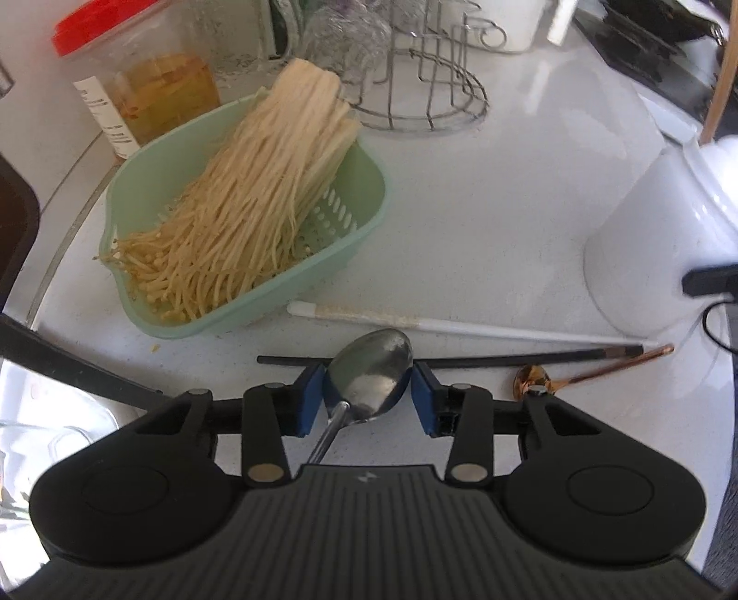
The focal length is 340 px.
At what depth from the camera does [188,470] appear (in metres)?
0.056

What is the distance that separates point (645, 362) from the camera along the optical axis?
0.577ft

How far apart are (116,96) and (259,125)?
0.120m

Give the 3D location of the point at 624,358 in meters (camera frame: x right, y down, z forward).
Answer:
(0.168, 0.044, 0.177)

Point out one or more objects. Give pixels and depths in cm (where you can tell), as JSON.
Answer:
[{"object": "mint green colander", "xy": [355, 230]}, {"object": "steel spoon", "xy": [373, 374], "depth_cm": 14.1}, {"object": "white counter", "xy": [485, 221], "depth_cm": 22.0}]

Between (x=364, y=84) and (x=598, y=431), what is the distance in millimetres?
323

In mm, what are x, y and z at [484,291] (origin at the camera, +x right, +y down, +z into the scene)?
(69, 0, 197)

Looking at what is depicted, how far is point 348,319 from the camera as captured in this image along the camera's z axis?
0.185m

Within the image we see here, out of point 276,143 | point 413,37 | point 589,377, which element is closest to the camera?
point 276,143

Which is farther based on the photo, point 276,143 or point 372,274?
point 372,274

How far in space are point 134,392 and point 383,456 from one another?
0.121 metres

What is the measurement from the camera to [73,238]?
0.689 ft

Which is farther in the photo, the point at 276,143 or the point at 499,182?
the point at 499,182

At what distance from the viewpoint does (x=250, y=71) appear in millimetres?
258

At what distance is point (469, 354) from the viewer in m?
0.180

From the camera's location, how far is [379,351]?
147 millimetres

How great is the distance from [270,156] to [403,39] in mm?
330

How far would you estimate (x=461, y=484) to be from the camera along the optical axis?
59 mm
